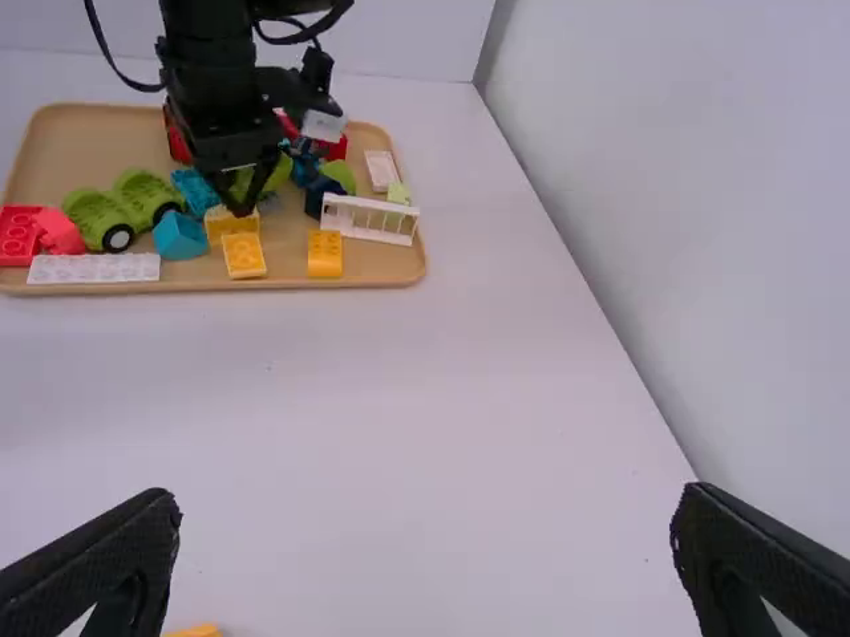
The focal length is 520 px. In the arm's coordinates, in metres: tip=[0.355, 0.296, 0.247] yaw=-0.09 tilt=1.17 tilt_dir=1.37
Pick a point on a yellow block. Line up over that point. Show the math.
Yellow block: pixel (323, 242)
Where the gripper would land: below the picture
Offset right in the picture ≈ -0.043 m
Offset up in the picture ≈ 0.347 m
Picture right, in the arm's axes = (cos(yaw), sin(yaw)) = (cos(-0.09), sin(-0.09)) = (0.996, -0.090)
Picture up, in the arm's axes = (-sin(yaw), cos(yaw)) = (0.090, 0.996)
Move = offset right × picture right + offset up × picture up = -0.043 × (0.996, -0.090) + 0.347 × (0.090, 0.996) = (-0.012, 0.349) m
New position = tip + move = (0.355, 0.296) + (-0.012, 0.349) = (0.343, 0.645) m
Length of the move = √((-0.012)² + 0.349²) = 0.349 m
Lined up before moving (within 0.02 m)? 0.349 ≥ 0.02, so no
